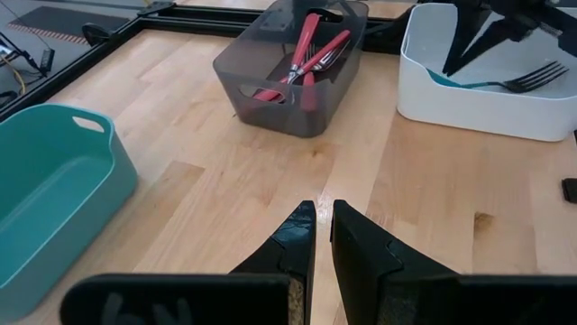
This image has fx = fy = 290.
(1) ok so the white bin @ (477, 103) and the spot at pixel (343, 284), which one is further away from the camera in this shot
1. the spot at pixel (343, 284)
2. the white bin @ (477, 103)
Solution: 2. the white bin @ (477, 103)
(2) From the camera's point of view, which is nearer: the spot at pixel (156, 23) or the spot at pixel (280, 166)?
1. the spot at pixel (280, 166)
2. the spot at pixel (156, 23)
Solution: 1. the spot at pixel (280, 166)
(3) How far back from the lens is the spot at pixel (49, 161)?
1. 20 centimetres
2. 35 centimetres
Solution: 2. 35 centimetres
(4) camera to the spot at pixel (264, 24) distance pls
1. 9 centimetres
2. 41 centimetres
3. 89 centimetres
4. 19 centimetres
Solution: 2. 41 centimetres
